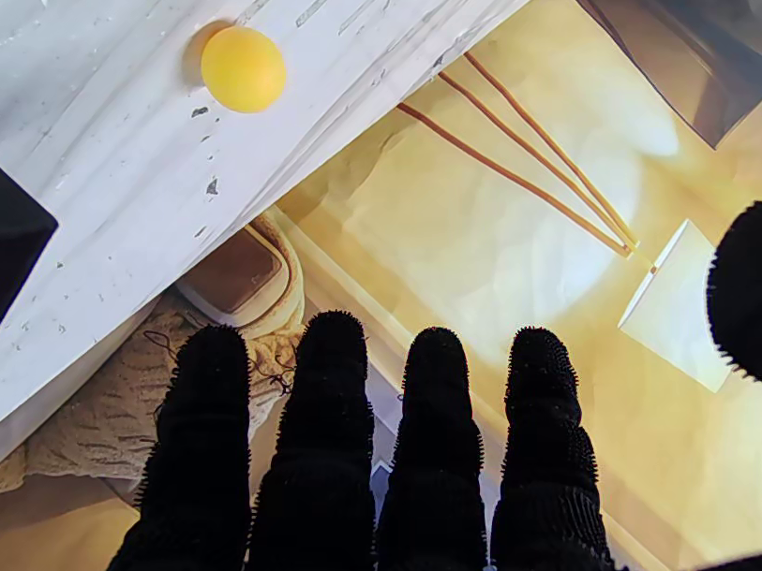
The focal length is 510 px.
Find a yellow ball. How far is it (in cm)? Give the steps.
Position in the image: (244, 72)
Edge pixels: (214, 97), (271, 41)
Size in pixels = √((271 - 214)² + (97 - 41)²) = 80 px
Real size ≈ 3.8 cm
Depth = focal length × real size / size in pixels = 510 × 3.8 / 80 = 24.2 cm
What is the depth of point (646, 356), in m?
0.67
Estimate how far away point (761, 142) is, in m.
0.91
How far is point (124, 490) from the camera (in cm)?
47.4
